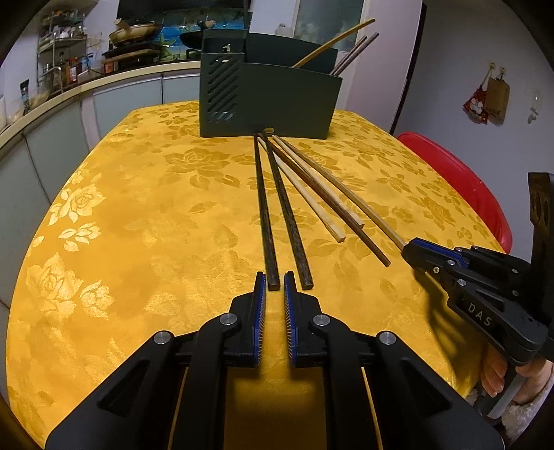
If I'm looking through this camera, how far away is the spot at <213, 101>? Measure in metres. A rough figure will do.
Roughly 0.25 m
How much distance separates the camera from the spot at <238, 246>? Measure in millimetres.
Roughly 150 mm
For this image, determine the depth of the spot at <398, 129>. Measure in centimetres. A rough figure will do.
Roughly 189 cm
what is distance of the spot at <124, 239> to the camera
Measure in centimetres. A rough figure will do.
Roughly 14 cm
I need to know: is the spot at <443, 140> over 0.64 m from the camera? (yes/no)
Yes
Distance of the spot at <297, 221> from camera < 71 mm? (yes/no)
No
